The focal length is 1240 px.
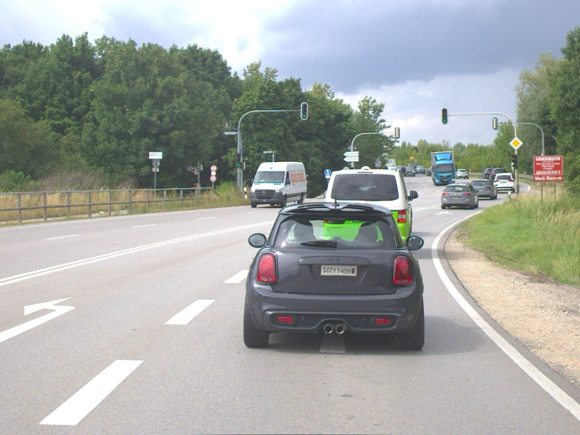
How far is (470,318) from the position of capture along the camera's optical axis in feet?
49.5

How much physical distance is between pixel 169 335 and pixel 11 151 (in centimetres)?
6012

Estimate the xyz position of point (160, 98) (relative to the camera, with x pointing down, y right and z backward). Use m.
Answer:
(-7.43, -8.15, -77.93)

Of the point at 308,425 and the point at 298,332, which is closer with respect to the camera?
the point at 308,425

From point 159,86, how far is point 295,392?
6951 cm

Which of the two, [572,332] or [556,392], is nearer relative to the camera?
[556,392]

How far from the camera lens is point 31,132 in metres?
71.8

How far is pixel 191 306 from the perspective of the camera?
16133 millimetres

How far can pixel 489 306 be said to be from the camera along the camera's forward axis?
1674 centimetres

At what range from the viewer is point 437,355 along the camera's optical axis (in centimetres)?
1180

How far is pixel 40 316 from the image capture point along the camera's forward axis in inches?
578

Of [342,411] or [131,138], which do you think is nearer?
[342,411]

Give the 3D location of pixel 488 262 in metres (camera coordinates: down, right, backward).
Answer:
(0.94, 4.13, -25.83)

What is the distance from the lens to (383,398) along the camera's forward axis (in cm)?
933

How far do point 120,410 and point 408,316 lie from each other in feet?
11.1

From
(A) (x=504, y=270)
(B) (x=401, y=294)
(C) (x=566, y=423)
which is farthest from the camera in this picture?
(A) (x=504, y=270)

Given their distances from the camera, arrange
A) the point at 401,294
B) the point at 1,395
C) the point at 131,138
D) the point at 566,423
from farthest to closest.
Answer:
the point at 131,138 → the point at 401,294 → the point at 1,395 → the point at 566,423

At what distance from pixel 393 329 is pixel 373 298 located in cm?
33

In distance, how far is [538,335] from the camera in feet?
46.1

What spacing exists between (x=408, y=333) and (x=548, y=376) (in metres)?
1.35

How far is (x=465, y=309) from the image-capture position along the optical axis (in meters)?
16.1

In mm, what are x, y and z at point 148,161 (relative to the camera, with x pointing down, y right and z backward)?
(-3446, -8784, -77032)

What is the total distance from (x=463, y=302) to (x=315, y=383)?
24.6 ft
